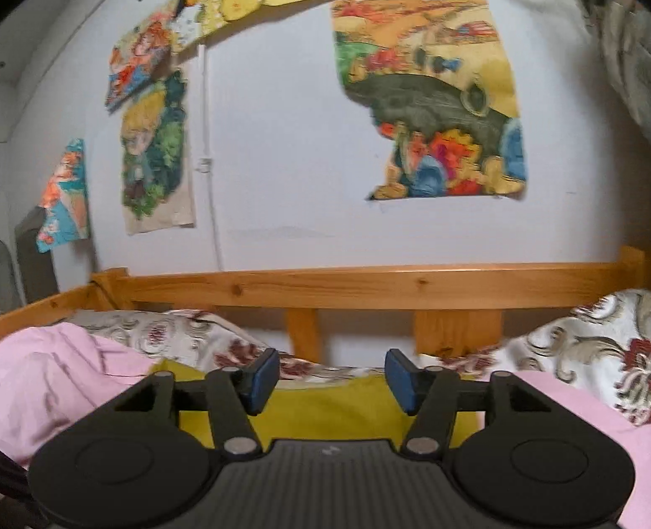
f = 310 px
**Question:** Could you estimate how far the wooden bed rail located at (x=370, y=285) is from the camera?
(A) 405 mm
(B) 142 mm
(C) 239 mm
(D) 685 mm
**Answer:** A

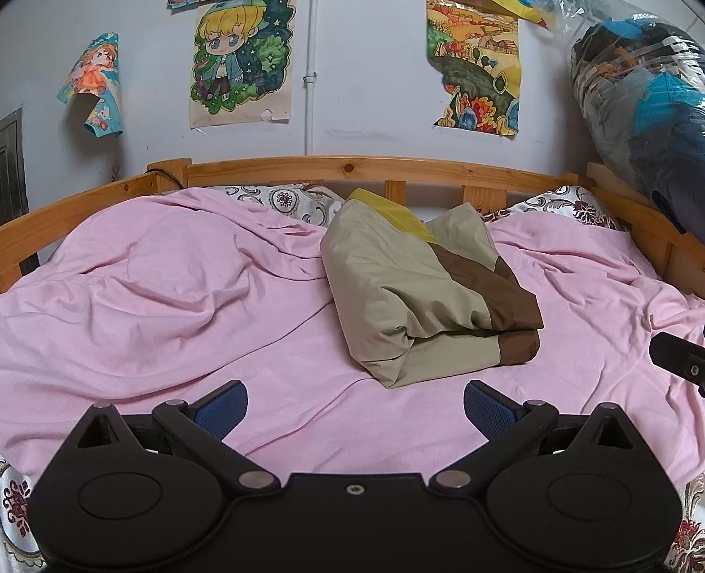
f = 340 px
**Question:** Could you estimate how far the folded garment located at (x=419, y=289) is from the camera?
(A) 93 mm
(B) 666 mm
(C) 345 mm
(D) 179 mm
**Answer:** C

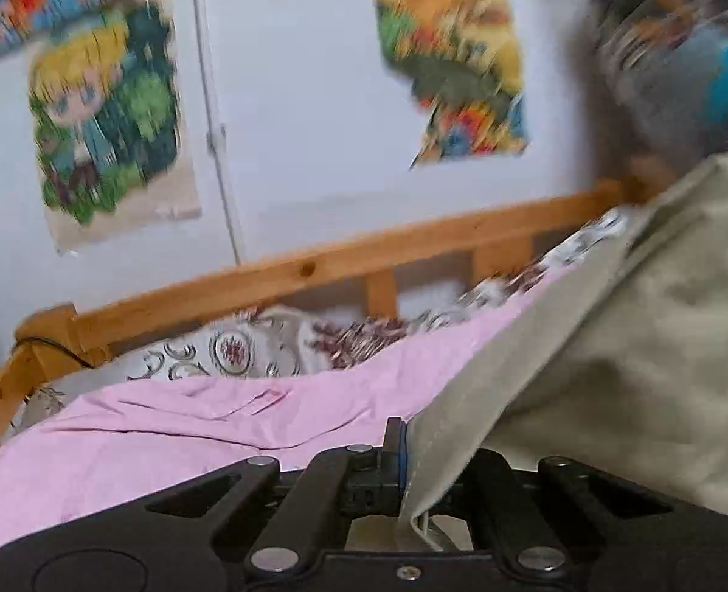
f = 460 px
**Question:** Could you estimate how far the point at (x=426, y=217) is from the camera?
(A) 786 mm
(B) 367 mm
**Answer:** A

